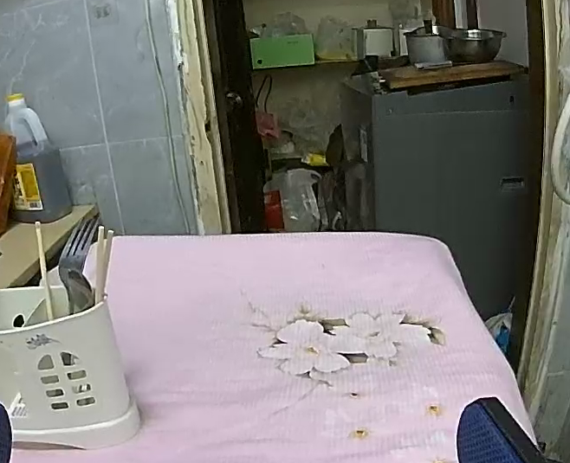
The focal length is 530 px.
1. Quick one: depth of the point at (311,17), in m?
About 2.173 meters.
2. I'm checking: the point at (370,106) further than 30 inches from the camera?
Yes.
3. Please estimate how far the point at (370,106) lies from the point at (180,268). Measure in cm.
About 81.3 centimeters.
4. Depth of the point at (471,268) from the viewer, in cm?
About 147.9 centimeters.
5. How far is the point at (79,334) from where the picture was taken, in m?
About 0.376 meters.
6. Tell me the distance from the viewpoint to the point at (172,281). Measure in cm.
About 66.6 centimeters.
